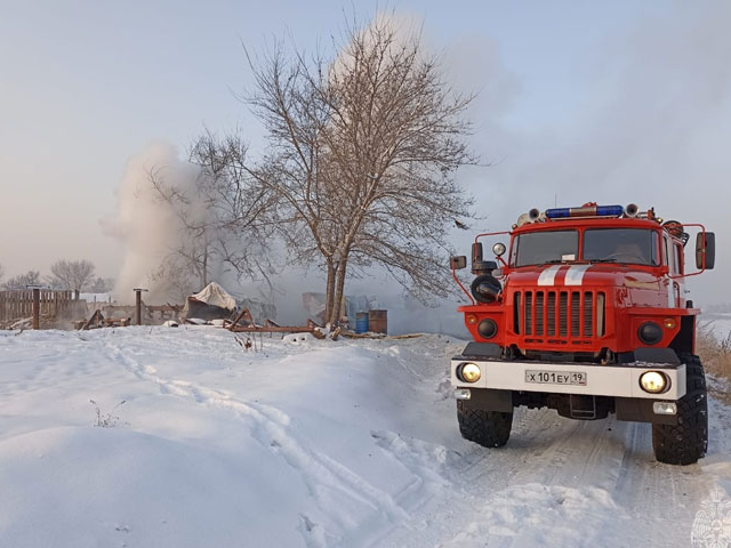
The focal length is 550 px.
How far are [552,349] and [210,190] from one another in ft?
83.4

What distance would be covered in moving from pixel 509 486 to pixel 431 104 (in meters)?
10.0

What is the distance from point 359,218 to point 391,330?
592 inches

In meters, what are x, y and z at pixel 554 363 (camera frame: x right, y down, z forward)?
(1.79, 0.85, 5.16)

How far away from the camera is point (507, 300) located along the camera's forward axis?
225 inches

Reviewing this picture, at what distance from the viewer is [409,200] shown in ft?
42.8

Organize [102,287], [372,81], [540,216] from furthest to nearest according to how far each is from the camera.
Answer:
[102,287] > [372,81] > [540,216]

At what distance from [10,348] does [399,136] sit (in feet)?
29.8

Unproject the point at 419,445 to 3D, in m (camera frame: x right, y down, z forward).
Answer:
(0.58, 1.83, 5.86)

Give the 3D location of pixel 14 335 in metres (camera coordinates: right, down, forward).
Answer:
(-8.24, 1.43, 13.13)

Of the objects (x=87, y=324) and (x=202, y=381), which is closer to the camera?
(x=202, y=381)

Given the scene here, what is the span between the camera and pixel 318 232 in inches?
563

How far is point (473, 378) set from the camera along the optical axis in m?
5.56

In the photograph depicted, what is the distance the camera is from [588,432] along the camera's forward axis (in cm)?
701

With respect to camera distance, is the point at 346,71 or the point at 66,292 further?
the point at 66,292

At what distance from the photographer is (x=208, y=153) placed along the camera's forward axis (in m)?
18.8

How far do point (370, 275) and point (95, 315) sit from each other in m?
9.49

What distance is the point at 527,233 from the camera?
6900 millimetres

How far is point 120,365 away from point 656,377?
314 inches

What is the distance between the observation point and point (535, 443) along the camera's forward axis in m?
6.56

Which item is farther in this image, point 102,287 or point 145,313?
point 102,287

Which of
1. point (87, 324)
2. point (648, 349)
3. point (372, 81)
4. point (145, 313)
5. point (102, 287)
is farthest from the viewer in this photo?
point (102, 287)

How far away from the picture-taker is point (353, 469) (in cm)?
483
